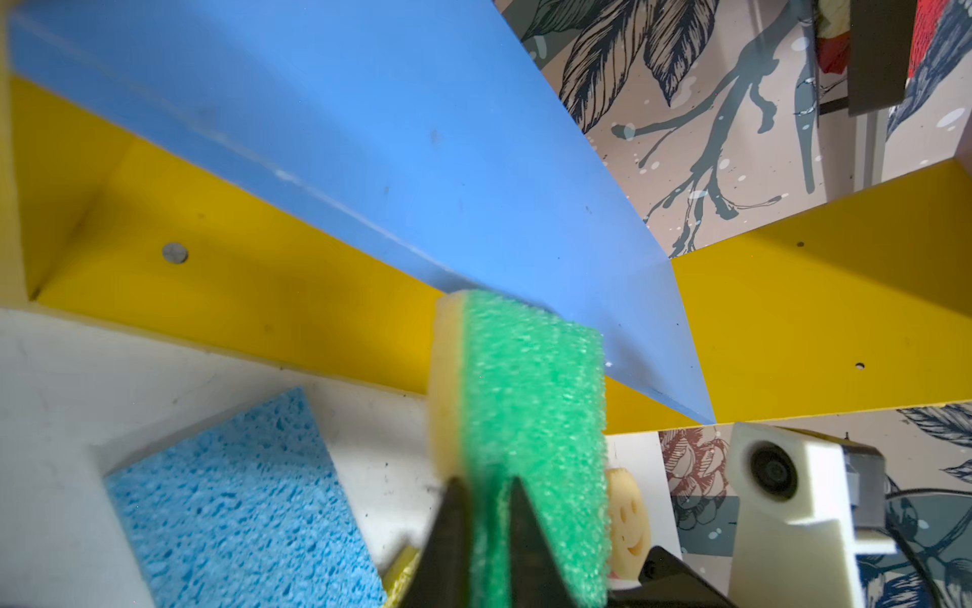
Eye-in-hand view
**How far is the light blue foam sponge near (x=241, y=528) in front of your fingers, counting only the gripper's forward direction in mm?**
32

**The distance from the gripper fingertips to the green sponge near (x=518, y=419) is what in mm?**
21

**lateral/vertical alignment correction for the light blue foam sponge near (x=241, y=528)
Use mm. Count right and up as positive.**
(-106, -65)

